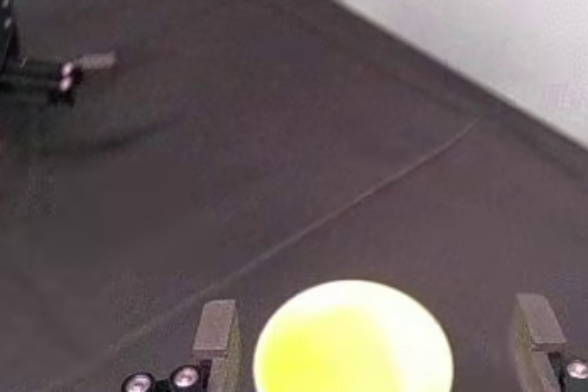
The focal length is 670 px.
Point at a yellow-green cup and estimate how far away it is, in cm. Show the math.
Location: (353, 362)
Endpoints: (256, 381), (452, 358)
Apparent span = √((452 − 256)² + (381 − 358)²) = 197 px
True span ≈ 6.4 cm
Distance = focal length × true span ÷ apparent span = 670 × 6.4 ÷ 197 = 21.8 cm
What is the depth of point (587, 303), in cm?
36.5
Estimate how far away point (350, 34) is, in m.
0.582
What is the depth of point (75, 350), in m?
0.335
